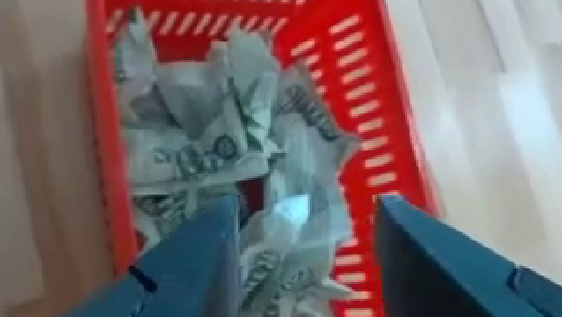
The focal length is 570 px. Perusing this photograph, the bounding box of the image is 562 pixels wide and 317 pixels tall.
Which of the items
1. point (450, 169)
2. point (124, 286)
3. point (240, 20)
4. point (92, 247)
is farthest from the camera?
point (450, 169)

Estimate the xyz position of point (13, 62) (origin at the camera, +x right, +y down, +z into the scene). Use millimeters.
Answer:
(-93, -33, 195)

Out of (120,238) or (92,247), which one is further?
(92,247)

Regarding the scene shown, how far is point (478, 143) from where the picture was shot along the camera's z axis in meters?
0.316

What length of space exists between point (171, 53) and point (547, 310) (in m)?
0.180

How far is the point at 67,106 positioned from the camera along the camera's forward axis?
0.202 metres

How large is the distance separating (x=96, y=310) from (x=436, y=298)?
46mm

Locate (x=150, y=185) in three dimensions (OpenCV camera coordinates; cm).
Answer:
(-4.0, 0.8, 17.6)

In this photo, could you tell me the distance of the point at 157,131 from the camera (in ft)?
0.611

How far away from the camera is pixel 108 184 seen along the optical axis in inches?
6.02

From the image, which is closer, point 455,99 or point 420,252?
point 420,252

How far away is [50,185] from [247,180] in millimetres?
67

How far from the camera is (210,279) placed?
0.242 ft

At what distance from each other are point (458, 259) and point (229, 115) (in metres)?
0.116

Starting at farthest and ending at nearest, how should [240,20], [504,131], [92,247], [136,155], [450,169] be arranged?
[504,131]
[450,169]
[240,20]
[92,247]
[136,155]

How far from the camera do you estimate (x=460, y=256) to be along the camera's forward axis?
8.2cm

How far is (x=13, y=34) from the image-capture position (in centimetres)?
19.7

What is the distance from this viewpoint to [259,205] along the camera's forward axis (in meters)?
0.191

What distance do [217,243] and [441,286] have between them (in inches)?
1.26

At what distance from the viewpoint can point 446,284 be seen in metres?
0.079

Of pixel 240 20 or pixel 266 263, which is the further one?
pixel 240 20

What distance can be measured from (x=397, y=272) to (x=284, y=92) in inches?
5.67

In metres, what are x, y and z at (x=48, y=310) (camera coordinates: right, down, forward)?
(-0.075, 0.049, 0.184)
